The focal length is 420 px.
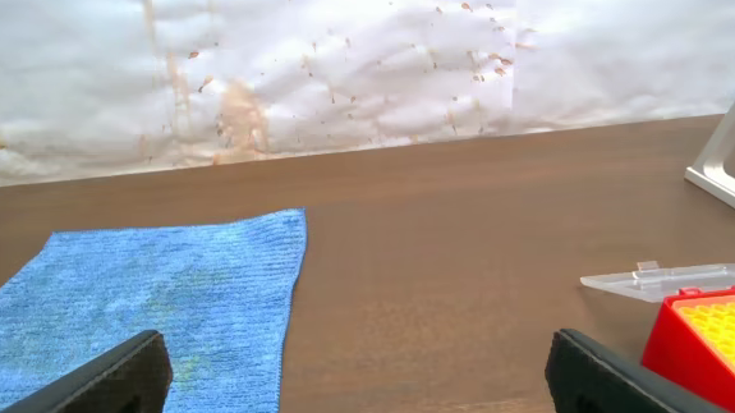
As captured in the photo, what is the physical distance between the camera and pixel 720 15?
0.58m

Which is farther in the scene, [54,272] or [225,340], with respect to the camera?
[54,272]

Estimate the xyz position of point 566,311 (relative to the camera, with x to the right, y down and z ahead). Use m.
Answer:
(0.152, 0.080, 0.325)

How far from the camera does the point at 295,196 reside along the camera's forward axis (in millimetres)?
508

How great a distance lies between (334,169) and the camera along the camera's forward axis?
22.12 inches

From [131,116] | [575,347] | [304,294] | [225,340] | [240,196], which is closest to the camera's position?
[575,347]

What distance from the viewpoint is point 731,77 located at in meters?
0.62

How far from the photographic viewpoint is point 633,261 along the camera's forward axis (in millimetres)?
369

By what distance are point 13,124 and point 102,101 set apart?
0.14 metres

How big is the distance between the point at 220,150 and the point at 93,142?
0.18 metres

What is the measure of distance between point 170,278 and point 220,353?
0.378 feet

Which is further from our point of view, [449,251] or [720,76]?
[720,76]

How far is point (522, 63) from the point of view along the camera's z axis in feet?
1.91

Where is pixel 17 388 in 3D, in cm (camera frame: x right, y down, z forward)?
(-25.0, 13.0, 28.3)

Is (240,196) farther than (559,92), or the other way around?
(559,92)

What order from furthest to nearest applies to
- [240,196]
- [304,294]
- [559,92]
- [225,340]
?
[559,92] → [240,196] → [304,294] → [225,340]

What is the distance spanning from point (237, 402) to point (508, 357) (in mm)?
185

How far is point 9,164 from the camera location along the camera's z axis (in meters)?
0.59

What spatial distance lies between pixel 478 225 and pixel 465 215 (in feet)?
0.07

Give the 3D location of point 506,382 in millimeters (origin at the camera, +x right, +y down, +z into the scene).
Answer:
(90, 115, 274)

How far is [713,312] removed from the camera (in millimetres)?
245

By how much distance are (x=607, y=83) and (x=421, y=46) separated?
0.28 meters

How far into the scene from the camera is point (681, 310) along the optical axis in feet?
0.82
